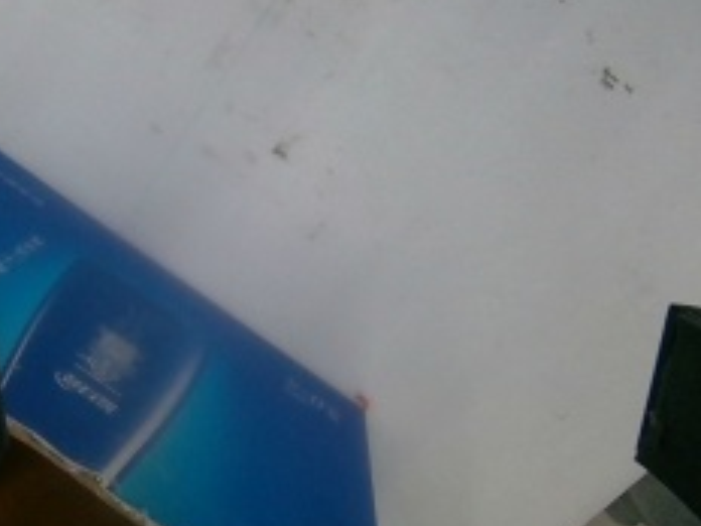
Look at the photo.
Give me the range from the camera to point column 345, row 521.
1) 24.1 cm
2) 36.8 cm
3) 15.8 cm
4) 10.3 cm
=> 1
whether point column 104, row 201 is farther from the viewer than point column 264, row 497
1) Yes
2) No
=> 1
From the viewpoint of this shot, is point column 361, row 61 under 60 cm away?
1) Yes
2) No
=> 1
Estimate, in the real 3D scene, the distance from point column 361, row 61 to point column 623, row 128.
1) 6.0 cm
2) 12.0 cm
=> 2
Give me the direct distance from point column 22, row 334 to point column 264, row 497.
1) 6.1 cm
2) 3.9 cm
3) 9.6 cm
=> 3
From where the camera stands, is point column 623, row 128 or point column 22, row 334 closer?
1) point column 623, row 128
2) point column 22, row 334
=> 2
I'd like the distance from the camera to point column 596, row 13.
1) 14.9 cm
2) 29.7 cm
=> 2
